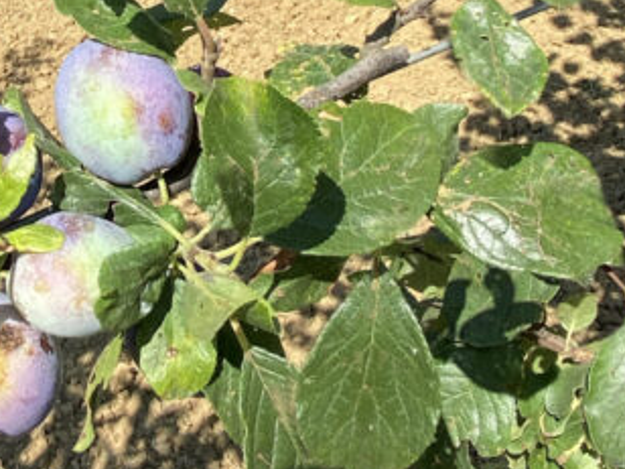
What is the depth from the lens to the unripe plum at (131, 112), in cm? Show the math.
Opposite edges: (121, 49), (121, 185)
True span across the line of sight ≈ 3.9 cm
Apparent span = 185 - 49 = 136 px
Focal length ≈ 1040 px
Distance = focal length * true span / apparent span = 1040 * 3.9 / 136 = 29.8 cm
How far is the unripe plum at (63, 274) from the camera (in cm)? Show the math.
Opposite edges: (87, 214), (46, 335)
True span across the line of sight ≈ 3.2 cm
Apparent span = sqrt((87 - 46)^2 + (335 - 214)^2) = 128 px
Distance = focal length * true span / apparent span = 1040 * 3.2 / 128 = 26.0 cm
